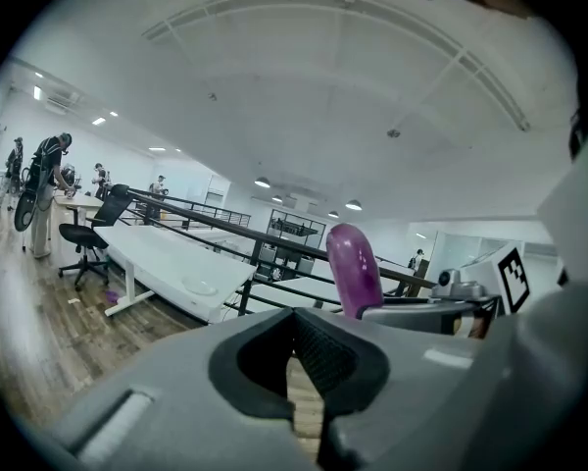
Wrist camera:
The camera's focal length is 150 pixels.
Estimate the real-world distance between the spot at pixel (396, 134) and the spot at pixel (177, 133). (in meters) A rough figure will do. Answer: 4.3 m
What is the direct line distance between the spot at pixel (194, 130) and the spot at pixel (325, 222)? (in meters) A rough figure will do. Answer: 8.0 m
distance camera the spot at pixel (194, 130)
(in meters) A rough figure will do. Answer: 2.7 m
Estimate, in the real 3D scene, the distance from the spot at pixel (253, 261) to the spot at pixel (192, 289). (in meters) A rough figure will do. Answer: 0.7 m
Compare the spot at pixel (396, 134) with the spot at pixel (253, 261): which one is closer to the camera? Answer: the spot at pixel (253, 261)
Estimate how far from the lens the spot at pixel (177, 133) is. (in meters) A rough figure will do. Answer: 2.4 m
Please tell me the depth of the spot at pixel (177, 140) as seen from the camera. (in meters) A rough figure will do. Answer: 2.5 m
